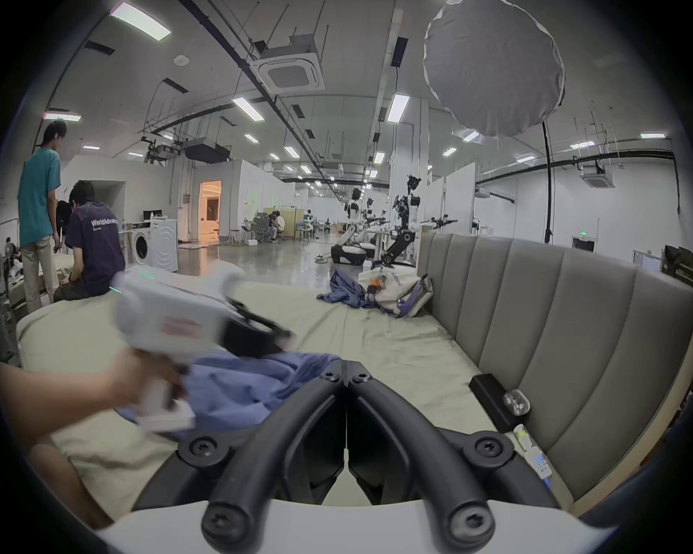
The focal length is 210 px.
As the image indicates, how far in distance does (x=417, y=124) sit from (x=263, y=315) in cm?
698.0

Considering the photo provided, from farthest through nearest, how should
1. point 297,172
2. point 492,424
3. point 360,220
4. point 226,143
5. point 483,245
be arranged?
point 297,172 > point 226,143 > point 360,220 > point 483,245 > point 492,424

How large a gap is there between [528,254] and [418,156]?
20.970 feet

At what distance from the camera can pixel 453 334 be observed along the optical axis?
626 mm

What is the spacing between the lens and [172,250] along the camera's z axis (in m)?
2.47

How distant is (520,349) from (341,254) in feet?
12.82

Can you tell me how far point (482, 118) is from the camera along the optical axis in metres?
0.68

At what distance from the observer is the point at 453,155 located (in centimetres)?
639.6

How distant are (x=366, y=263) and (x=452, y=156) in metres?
6.37

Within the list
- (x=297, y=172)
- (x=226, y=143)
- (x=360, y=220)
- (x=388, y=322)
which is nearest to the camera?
(x=388, y=322)

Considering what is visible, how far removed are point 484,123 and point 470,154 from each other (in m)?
8.07

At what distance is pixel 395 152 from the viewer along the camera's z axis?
542.2 centimetres

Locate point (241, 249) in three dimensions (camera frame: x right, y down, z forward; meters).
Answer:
(-2.951, -0.760, 5.292)

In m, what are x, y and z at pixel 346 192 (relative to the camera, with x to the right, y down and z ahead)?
(-0.015, -3.192, 7.372)

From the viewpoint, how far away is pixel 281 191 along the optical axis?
7.25 m

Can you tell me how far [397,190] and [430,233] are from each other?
5.46 m

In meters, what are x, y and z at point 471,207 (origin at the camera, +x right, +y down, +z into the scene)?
(1.518, -0.850, 2.139)

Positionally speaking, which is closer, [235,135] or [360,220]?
[360,220]

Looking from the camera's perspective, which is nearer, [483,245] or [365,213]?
[483,245]

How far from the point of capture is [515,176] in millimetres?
5668

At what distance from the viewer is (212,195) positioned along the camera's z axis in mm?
6211

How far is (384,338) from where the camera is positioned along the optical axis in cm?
62.1

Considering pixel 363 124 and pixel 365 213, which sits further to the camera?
pixel 363 124
